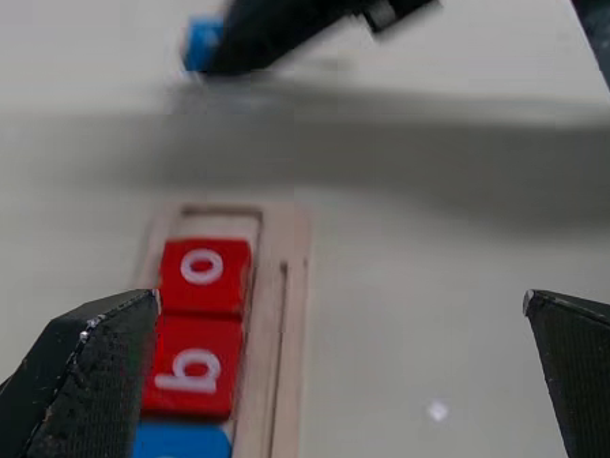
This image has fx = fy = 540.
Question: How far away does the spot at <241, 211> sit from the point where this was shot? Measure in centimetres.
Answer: 20.8 cm

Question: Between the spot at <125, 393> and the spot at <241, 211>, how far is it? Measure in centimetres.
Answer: 13.0 cm

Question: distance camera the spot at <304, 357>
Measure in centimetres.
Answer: 17.1 cm

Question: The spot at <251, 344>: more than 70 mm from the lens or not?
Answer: Yes

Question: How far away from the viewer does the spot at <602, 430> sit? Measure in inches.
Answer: 3.1 in

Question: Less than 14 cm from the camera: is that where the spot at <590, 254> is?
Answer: No

